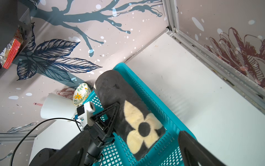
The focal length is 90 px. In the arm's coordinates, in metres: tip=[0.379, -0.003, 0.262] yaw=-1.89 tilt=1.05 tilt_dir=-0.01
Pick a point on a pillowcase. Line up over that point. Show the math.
Pillowcase: at (129, 115)
Spot straight below the gripper: (169, 137)
Gap right in the image ≈ -0.073 m
Gap up in the image ≈ 0.046 m
Image right, in the arm's axes = (cos(yaw), sin(yaw)) = (cos(-1.89), sin(-1.89)) = (-0.314, -0.949)
Image up, in the arm's axes = (-sin(yaw), cos(yaw)) = (0.949, -0.314)
Move = gap right × image right + gap up × image up = -0.073 × (-0.314, -0.949) + 0.046 × (0.949, -0.314) = (0.067, 0.055) m
New position = tip + move = (0.379, -0.003) + (0.067, 0.055) = (0.446, 0.052) m
Length of the move = √(0.067² + 0.055²) = 0.087 m
Lined up before moving (within 0.02 m)? 0.087 ≥ 0.02, so no
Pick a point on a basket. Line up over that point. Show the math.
Basket: at (169, 119)
Spot straight below the gripper: (169, 137)
Gap right in the image ≈ 0.017 m
Gap up in the image ≈ 0.036 m
Image right, in the arm's axes = (cos(yaw), sin(yaw)) = (cos(-1.89), sin(-1.89)) = (-0.314, -0.949)
Image up, in the arm's axes = (-sin(yaw), cos(yaw)) = (0.949, -0.314)
Move = gap right × image right + gap up × image up = 0.017 × (-0.314, -0.949) + 0.036 × (0.949, -0.314) = (0.029, -0.027) m
New position = tip + move = (0.379, -0.003) + (0.029, -0.027) = (0.408, -0.030) m
Length of the move = √(0.029² + (-0.027)²) = 0.040 m
Lined up before moving (within 0.02 m)? 0.040 ≥ 0.02, so no
